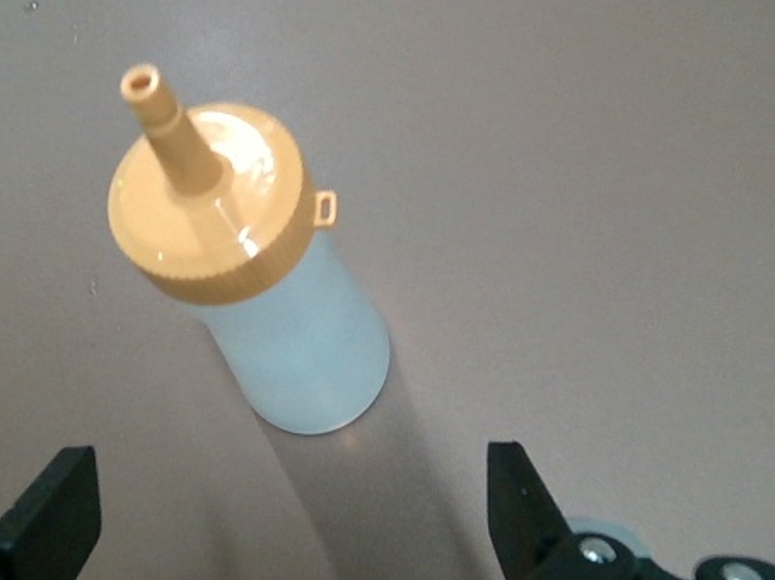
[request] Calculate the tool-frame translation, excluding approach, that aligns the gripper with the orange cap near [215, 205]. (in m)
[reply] It's 0.020m to the left and 0.061m up.
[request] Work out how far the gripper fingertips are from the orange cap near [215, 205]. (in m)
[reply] roughly 0.065m
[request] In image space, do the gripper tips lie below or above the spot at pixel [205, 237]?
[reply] In the camera image, the gripper tips are below the spot at pixel [205, 237].
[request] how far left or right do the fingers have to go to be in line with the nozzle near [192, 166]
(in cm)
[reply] My estimate is 2.4cm to the left.
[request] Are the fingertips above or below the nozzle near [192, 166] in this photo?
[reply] In the photo, the fingertips are below the nozzle near [192, 166].
